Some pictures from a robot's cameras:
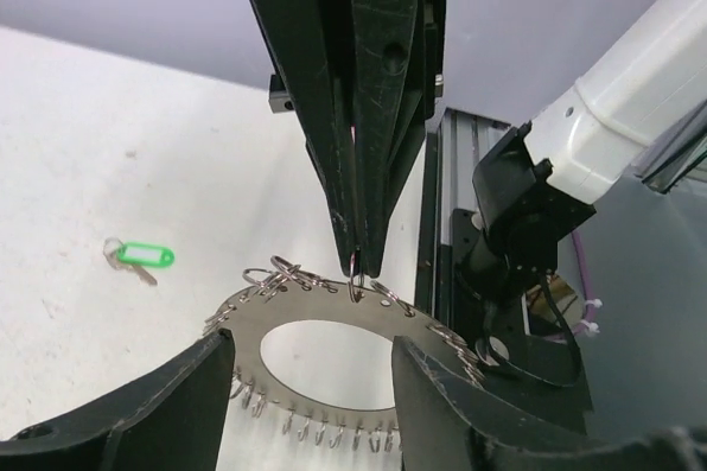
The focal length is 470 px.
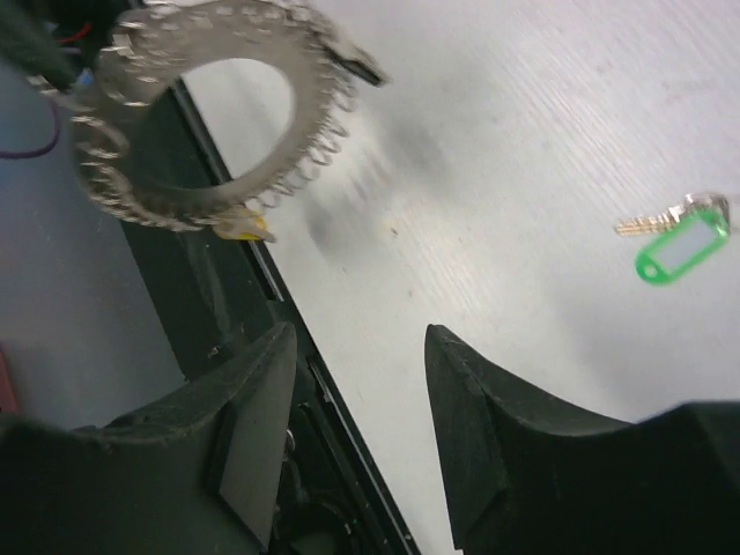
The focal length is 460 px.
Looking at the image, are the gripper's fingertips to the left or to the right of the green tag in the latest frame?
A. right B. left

B. left

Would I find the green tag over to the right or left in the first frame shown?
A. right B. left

B. left

